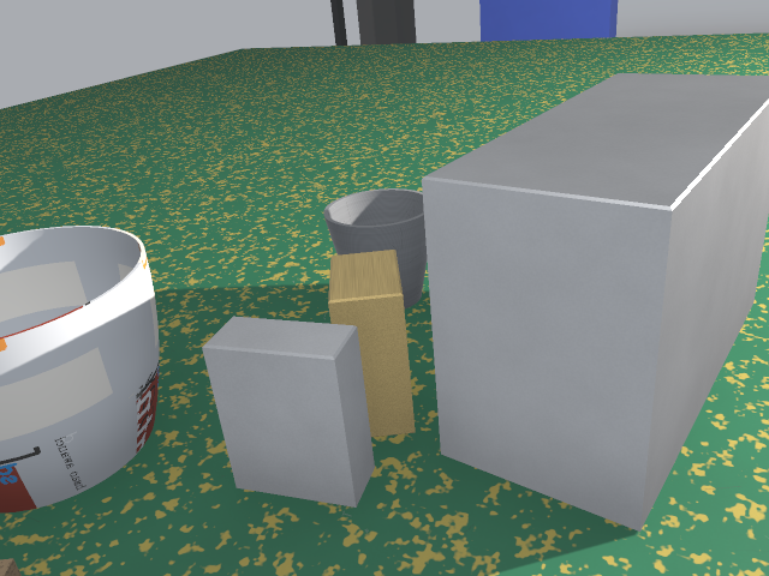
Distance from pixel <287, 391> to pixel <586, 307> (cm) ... 9.9
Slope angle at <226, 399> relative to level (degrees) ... 90
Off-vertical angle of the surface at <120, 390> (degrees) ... 10
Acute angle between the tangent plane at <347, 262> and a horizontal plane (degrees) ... 0
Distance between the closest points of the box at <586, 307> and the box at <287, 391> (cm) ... 2.6
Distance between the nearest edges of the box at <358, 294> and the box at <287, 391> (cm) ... 1.4
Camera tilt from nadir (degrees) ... 64
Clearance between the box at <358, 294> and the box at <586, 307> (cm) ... 1.6
